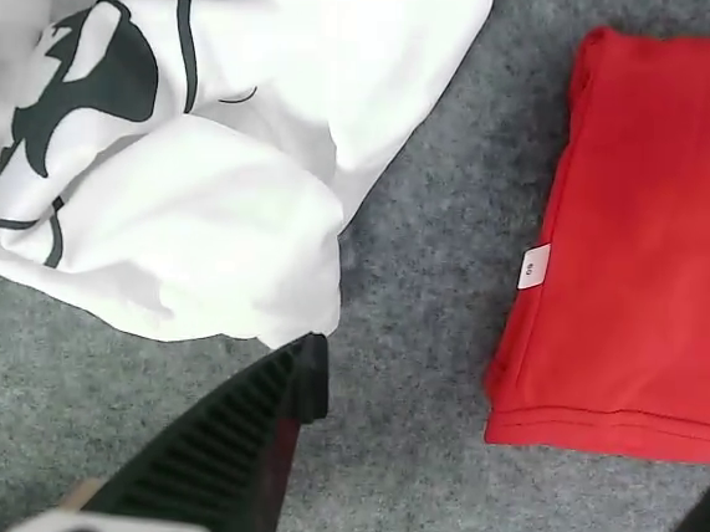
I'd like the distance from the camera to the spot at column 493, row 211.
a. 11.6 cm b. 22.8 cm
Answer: b. 22.8 cm
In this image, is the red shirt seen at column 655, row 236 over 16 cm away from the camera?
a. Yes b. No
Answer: a. Yes
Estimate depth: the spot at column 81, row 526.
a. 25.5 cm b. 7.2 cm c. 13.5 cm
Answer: b. 7.2 cm
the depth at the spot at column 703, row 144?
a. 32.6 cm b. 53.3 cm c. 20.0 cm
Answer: c. 20.0 cm
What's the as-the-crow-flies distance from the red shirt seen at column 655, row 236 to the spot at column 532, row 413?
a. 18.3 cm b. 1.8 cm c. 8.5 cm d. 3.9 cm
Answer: c. 8.5 cm
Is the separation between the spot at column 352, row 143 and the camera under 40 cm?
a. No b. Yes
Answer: b. Yes
